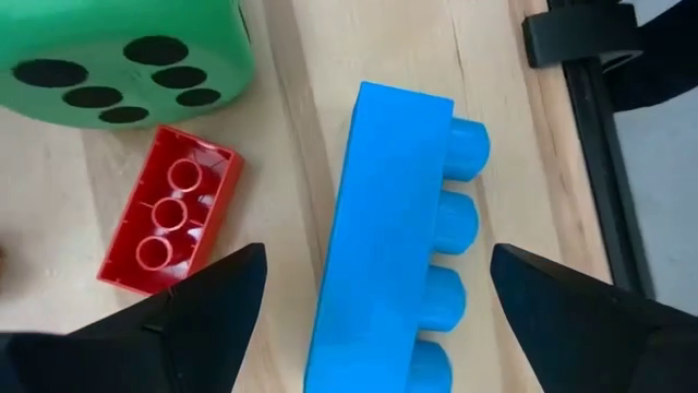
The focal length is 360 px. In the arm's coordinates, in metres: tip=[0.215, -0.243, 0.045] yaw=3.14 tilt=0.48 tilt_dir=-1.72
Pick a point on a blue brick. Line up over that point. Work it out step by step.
Blue brick: pixel (388, 236)
Spot straight below the gripper: (372, 258)
Error right in the image ≈ 0.006 m
Error up in the image ≈ 0.008 m
Image right, in the arm's axes = (cos(yaw), sin(yaw)) = (cos(3.14), sin(3.14)) = (-1.000, 0.002)
Image up, in the arm's axes = (-sin(yaw), cos(yaw)) = (-0.002, -1.000)
Move = error right × image right + error up × image up = 0.006 × (-1.000, 0.002) + 0.008 × (-0.002, -1.000) = (-0.006, -0.008) m
Target = tip + move = (0.215, -0.243) + (-0.006, -0.008) = (0.209, -0.251) m
Distance to move = √((-0.006)² + (-0.008)²) = 0.010 m
Lined up to begin with (within 0.02 m)? 0.010 < 0.02, so yes
